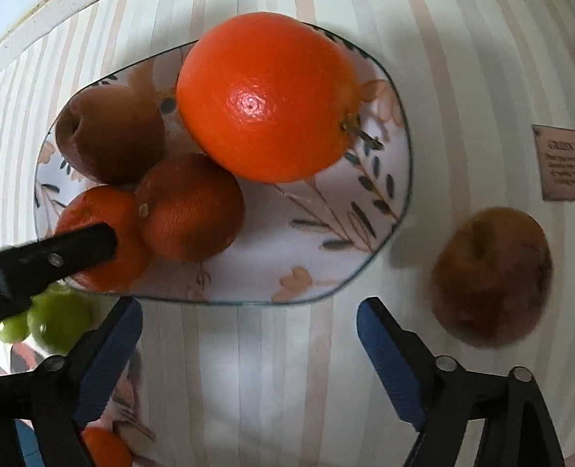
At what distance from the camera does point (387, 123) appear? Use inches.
5.5 in.
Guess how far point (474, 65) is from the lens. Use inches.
5.8 in.
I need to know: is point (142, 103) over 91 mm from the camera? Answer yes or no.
Yes.
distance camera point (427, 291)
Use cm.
15.9 cm.
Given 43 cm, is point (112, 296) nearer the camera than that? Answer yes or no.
Yes.
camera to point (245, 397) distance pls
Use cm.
18.2 cm.
